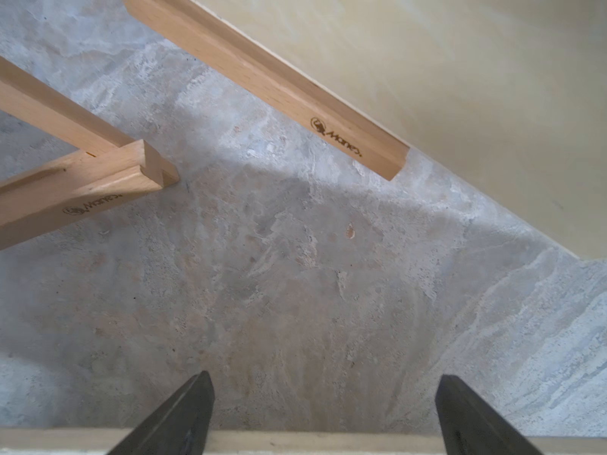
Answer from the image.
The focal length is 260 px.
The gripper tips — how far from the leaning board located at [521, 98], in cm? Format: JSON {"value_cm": 13.5}
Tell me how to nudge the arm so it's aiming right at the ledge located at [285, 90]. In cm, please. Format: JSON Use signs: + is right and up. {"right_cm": -2.5, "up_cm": 9.4}
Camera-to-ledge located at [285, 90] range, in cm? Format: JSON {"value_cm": 15.5}
